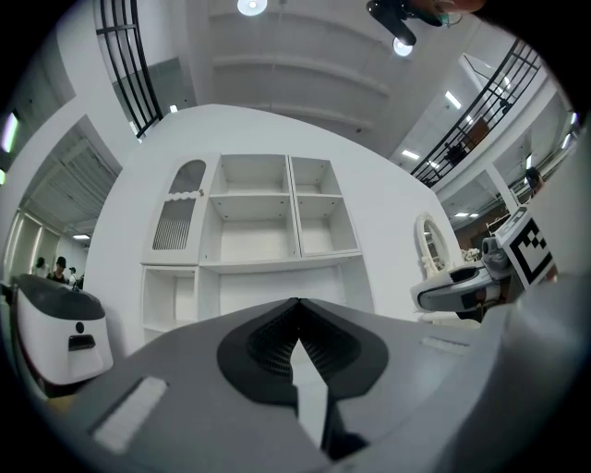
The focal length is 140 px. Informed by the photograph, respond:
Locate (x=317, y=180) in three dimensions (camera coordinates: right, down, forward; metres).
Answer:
(0.149, -0.390, 0.976)

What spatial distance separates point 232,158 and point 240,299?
790 millimetres

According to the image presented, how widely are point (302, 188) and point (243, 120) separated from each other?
119.6 cm

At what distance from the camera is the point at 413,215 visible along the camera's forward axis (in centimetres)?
115.1

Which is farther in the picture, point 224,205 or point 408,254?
point 408,254

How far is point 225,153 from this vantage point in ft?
2.25

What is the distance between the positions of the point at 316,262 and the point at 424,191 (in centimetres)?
193.6

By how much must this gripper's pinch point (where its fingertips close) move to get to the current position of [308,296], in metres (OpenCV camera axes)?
(0.057, 0.284, 0.600)

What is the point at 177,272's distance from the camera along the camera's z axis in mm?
489

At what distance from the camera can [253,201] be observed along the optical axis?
25.86 inches

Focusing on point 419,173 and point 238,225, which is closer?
point 238,225

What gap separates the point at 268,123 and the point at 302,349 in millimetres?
1991

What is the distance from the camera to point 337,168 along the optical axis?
1.16 metres

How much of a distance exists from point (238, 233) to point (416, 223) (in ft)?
4.88

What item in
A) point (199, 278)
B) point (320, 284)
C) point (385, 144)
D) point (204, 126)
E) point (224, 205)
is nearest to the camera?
point (199, 278)

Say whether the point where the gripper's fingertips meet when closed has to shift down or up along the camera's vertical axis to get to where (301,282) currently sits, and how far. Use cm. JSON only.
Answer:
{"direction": "down", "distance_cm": 21.2}

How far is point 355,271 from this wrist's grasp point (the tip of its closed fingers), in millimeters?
623

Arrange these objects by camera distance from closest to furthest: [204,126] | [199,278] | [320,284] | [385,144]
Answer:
[199,278], [320,284], [204,126], [385,144]

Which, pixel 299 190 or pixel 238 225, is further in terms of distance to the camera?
pixel 299 190

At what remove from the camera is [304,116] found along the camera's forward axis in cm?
339.5

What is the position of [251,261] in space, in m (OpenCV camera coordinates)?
(-0.167, 0.105, 0.495)

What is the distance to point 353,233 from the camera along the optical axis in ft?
2.07

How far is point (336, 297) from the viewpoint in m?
0.73

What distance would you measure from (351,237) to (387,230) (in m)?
0.56

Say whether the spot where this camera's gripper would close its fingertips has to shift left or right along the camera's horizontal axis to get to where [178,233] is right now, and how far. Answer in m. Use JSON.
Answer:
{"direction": "left", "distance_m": 0.491}

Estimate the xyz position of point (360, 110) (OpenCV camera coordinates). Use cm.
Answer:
(192.6, -373.3, 315.7)

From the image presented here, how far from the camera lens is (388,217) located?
1.05 meters
